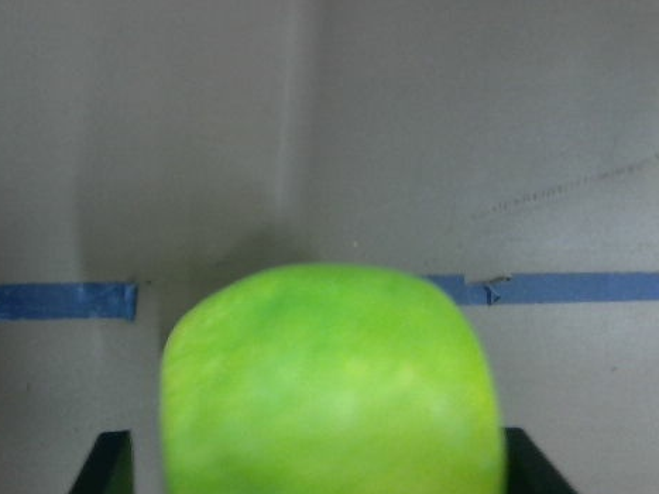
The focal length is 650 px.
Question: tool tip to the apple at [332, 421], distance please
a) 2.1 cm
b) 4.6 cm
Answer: a) 2.1 cm

